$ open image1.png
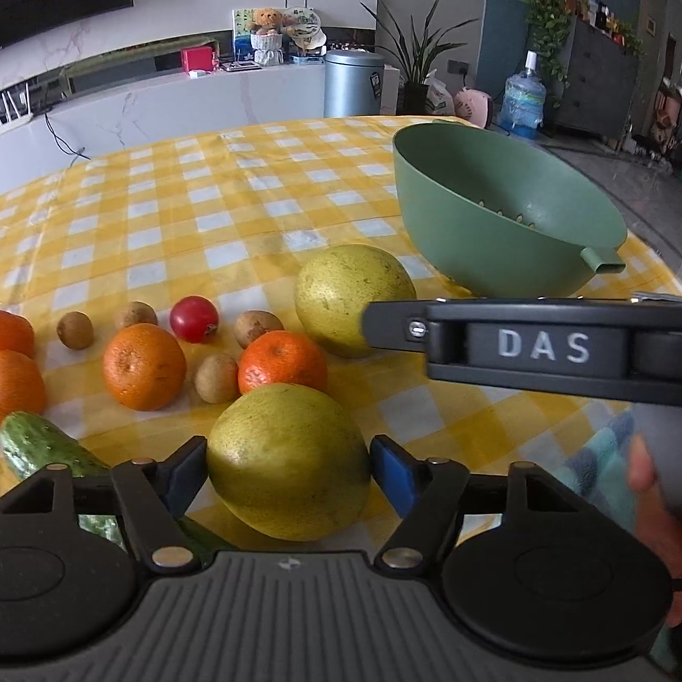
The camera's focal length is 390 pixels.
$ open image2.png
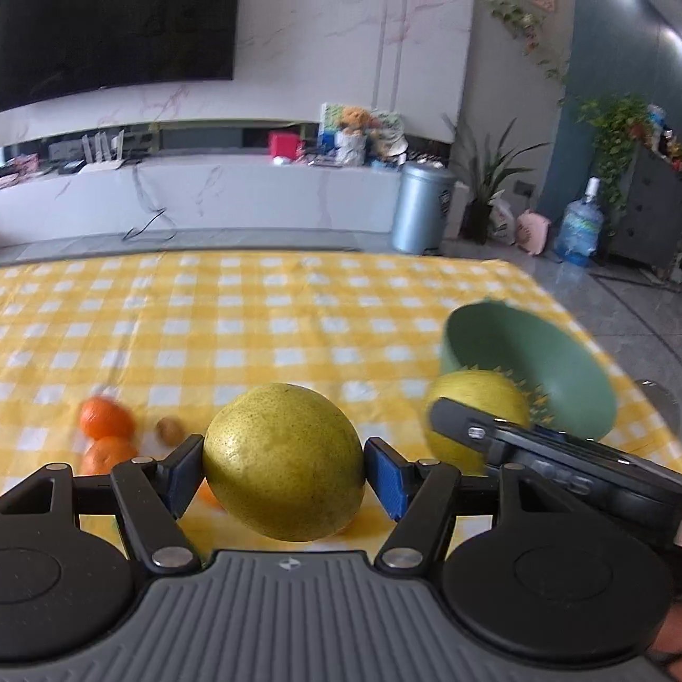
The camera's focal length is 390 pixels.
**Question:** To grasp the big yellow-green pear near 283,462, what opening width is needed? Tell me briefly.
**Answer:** About 0.056 m, judging by the image.

